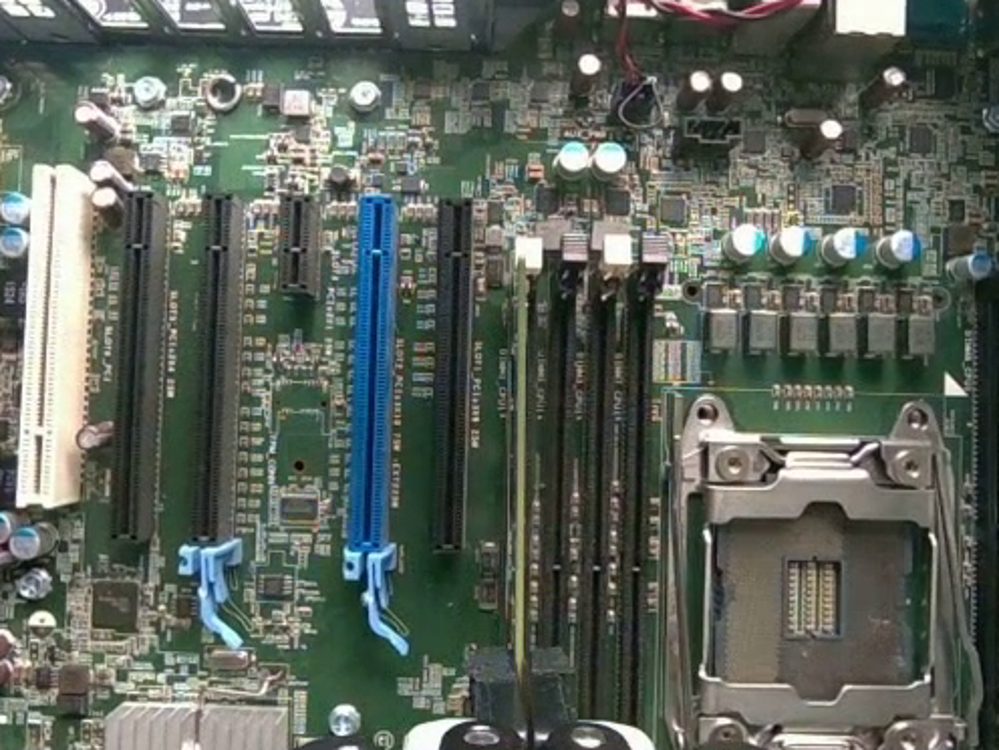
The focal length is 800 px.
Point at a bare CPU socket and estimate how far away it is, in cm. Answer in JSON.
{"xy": [808, 591], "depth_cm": 20.7}
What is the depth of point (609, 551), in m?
0.209
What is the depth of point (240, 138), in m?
0.215
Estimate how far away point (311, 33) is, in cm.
20.9
